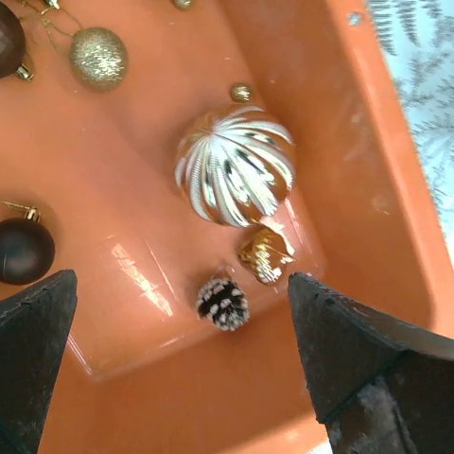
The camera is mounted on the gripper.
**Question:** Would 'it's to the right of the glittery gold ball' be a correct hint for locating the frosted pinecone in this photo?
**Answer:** yes

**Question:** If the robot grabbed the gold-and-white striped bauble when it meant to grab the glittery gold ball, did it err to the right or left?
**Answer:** right

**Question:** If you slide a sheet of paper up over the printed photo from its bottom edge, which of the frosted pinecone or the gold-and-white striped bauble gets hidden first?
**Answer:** the frosted pinecone

